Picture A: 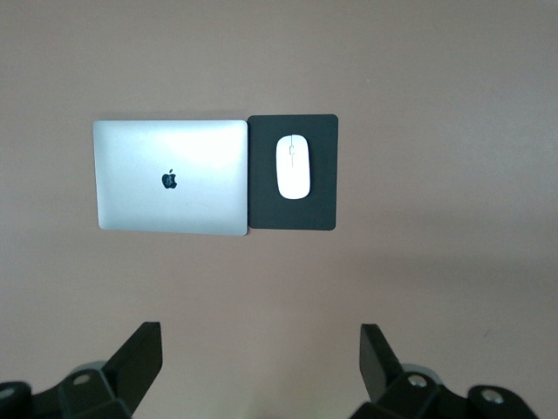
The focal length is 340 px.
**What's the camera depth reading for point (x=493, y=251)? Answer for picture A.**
0.594 m

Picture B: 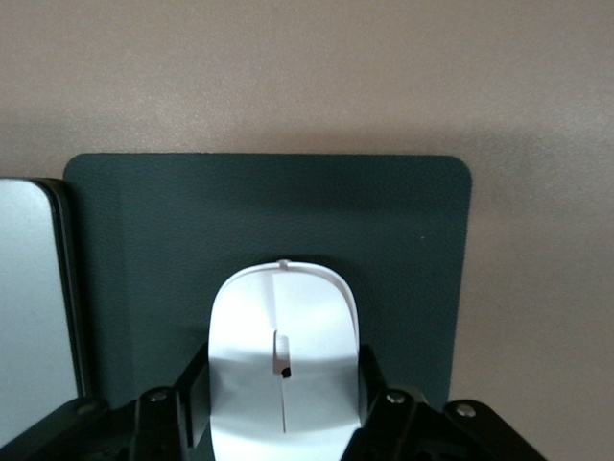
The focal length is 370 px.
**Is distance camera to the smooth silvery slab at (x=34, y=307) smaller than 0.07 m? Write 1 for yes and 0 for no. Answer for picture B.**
0

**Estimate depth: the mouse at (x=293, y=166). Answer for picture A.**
0.600 m

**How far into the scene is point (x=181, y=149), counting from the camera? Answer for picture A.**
0.625 m

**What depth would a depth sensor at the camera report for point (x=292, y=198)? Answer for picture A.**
0.613 m

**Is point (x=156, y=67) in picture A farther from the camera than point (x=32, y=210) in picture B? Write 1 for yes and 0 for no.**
1

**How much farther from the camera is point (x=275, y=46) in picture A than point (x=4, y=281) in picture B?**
0.446 m

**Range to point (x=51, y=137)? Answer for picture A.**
0.660 m

